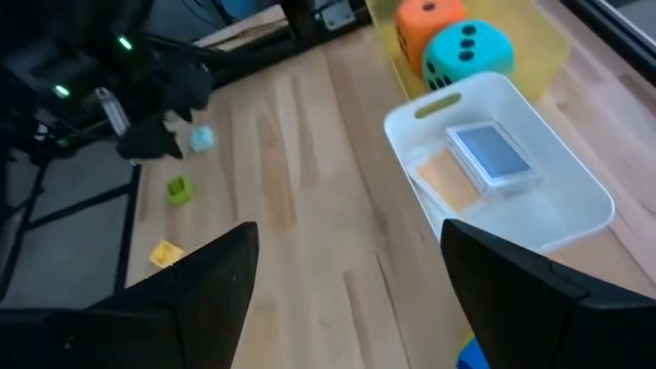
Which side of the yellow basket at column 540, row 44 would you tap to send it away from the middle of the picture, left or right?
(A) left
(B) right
(A) left
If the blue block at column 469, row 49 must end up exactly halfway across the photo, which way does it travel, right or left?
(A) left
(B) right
(A) left
